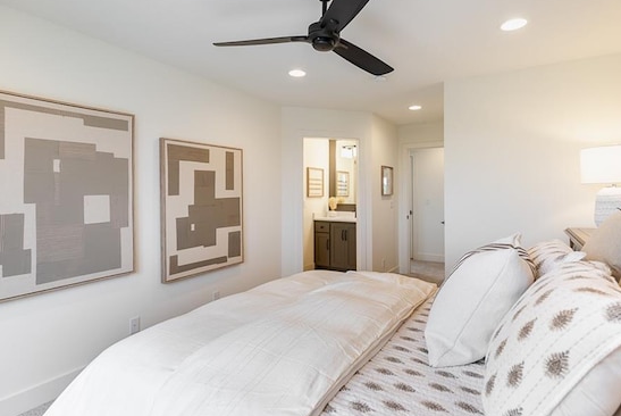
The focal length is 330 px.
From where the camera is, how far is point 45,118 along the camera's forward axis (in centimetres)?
219

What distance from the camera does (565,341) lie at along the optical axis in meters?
0.66

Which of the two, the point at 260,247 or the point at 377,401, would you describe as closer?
the point at 377,401

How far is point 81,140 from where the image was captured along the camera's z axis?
236cm

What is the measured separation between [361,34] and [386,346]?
2.03 metres

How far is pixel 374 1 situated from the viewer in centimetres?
190

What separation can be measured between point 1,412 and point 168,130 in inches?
84.9

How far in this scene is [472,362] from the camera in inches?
44.9

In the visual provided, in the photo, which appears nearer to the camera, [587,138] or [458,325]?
[458,325]

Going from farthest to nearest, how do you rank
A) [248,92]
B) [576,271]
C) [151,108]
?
1. [248,92]
2. [151,108]
3. [576,271]

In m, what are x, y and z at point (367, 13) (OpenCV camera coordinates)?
(0.36, -1.21, 2.03)

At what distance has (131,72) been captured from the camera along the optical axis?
270 cm

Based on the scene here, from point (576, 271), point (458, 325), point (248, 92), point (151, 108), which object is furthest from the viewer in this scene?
point (248, 92)

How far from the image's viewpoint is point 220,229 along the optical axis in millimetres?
3441

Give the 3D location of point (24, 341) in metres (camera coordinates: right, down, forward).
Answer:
(-1.76, 0.82, 2.18)

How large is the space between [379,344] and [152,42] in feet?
8.48

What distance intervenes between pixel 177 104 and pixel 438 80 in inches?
98.4

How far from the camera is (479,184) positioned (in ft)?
10.4

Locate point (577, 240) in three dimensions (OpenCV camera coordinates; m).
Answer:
(1.71, 0.21, 2.06)

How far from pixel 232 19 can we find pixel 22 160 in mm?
1537

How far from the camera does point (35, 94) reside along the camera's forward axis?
218cm

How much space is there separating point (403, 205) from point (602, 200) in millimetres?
3259

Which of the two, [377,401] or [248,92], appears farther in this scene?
[248,92]
